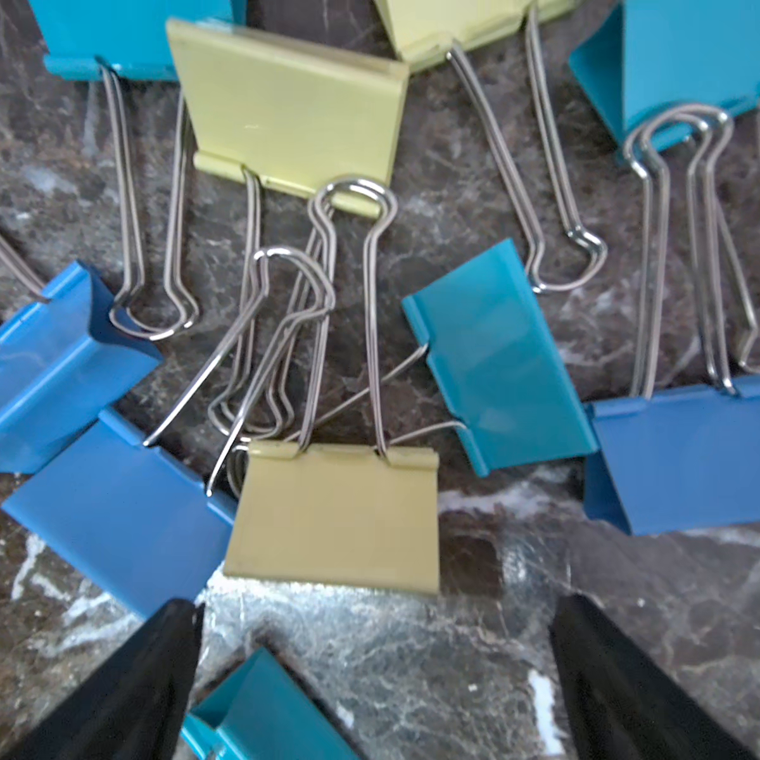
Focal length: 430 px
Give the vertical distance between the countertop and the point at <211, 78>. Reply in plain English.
Its height is 2.3 cm.
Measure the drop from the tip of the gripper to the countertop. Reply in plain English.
The drop is 3.2 cm.
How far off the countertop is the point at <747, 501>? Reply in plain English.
It's 2.2 cm up.
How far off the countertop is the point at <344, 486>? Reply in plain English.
It's 1.5 cm up.
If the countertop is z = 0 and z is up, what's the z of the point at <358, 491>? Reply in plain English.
Its height is 1.6 cm.
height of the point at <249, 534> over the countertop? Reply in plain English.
Its height is 2.2 cm.
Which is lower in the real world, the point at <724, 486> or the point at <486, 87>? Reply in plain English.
The point at <486, 87> is lower.
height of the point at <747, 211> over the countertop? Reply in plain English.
Its height is 0.0 cm.
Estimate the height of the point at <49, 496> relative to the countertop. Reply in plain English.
Its height is 1.9 cm.
